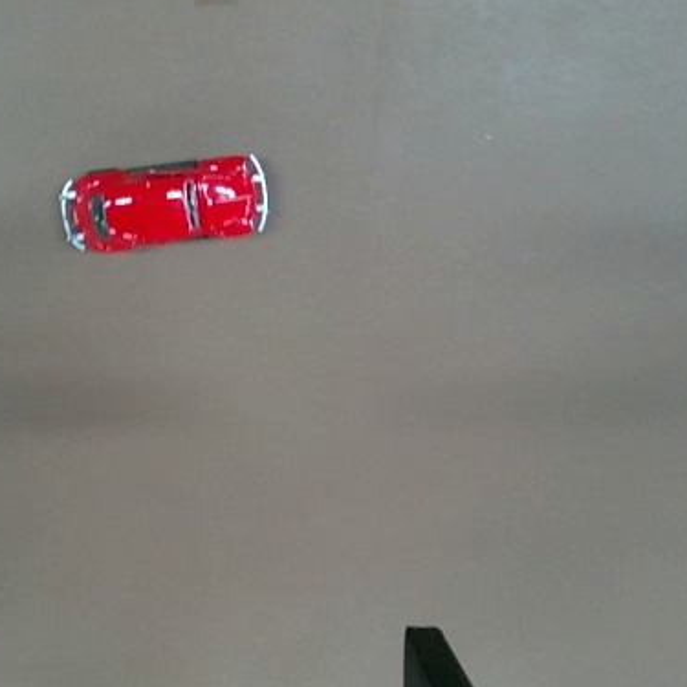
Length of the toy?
12.1cm.
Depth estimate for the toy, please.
39.5cm.
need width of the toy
4.2cm.
